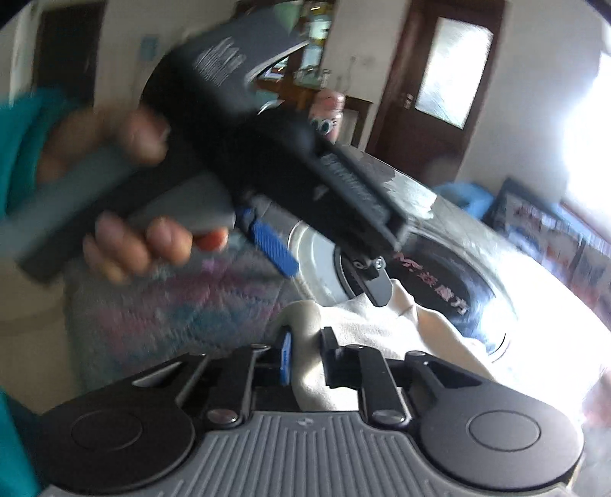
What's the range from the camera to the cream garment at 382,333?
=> Estimated at 189 mm.
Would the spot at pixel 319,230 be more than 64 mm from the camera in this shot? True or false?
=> True.
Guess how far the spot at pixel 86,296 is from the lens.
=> The spot at pixel 86,296 sits about 178 mm away.
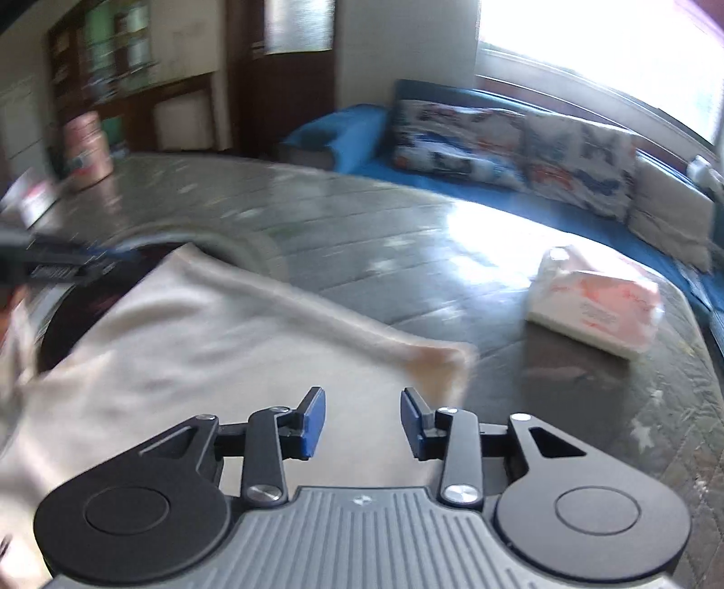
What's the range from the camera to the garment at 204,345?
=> Estimated at 227 mm.
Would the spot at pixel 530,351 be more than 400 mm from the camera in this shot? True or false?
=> False.
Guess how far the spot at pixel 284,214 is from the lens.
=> The spot at pixel 284,214 sits about 368 mm away.
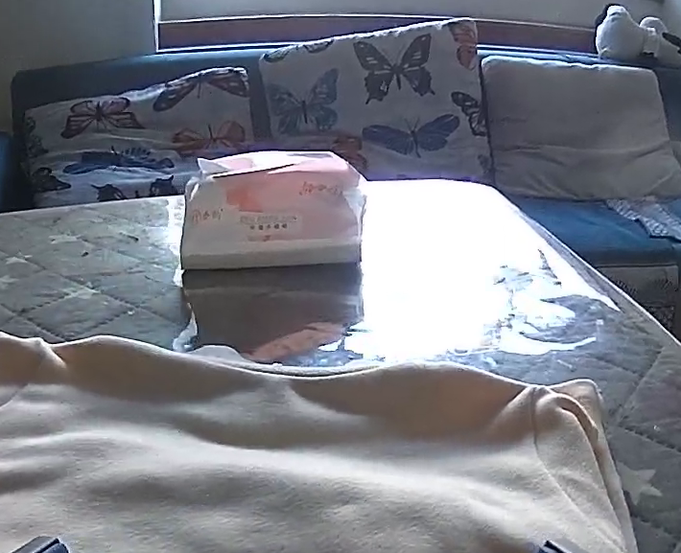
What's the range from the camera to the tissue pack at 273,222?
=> Estimated at 466 mm.
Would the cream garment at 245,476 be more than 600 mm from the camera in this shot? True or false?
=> False.
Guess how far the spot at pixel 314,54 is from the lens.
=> The spot at pixel 314,54 sits about 1879 mm away.
